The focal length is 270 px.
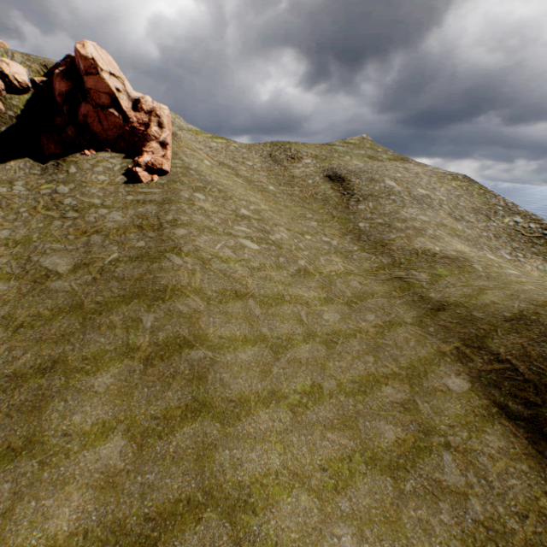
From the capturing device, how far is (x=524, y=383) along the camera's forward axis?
12.1 meters

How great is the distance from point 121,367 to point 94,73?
24725mm

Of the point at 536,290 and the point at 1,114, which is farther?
the point at 1,114

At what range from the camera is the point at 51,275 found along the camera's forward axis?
15.5 meters

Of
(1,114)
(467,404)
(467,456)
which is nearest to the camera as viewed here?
(467,456)

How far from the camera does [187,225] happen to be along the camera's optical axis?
63.8 feet

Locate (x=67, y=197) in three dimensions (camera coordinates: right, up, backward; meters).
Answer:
(-15.23, 5.60, -20.27)

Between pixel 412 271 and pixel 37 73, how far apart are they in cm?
3807

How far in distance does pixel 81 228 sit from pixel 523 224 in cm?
4819

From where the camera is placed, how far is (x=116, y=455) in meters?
9.78

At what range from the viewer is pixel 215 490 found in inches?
358

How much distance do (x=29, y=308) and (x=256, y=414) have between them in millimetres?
12664

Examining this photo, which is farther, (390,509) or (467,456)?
(467,456)

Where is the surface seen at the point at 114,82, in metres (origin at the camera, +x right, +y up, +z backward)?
(-14.02, 16.81, -24.06)

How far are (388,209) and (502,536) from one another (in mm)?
26912

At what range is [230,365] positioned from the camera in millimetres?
12758

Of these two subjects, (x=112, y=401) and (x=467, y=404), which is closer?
(x=112, y=401)

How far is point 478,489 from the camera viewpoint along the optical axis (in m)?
10.0

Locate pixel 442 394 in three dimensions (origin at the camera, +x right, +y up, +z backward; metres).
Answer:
(7.89, -5.66, -12.79)

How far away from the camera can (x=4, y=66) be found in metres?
23.1

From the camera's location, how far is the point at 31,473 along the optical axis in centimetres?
901

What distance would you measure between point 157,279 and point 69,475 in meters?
9.05

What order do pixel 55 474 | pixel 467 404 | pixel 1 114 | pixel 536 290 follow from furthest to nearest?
pixel 1 114 > pixel 536 290 > pixel 467 404 > pixel 55 474
